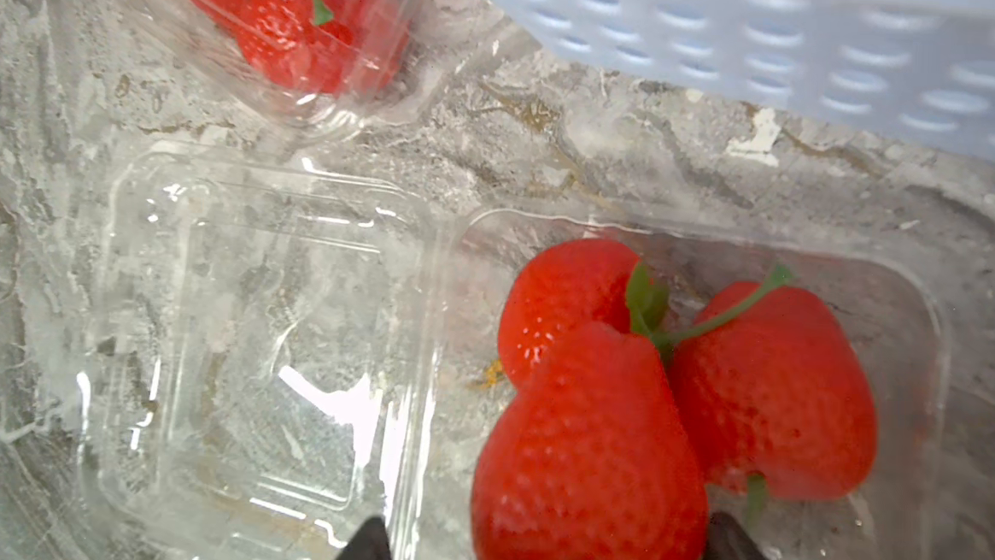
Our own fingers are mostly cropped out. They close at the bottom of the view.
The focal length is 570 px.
The end effector points straight at the strawberry located at (585,480) after shifting 0.4cm to the right and 1.6cm up.
